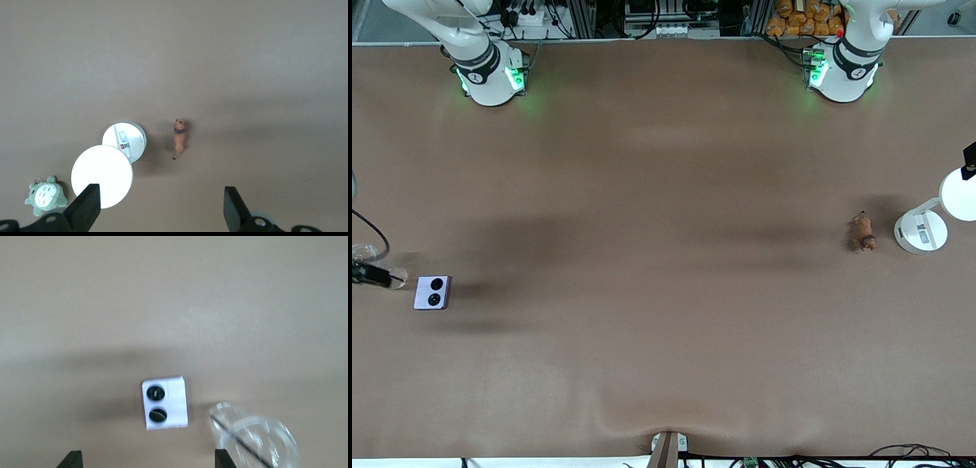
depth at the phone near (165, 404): 15.5 in
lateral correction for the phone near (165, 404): 0.6 in right
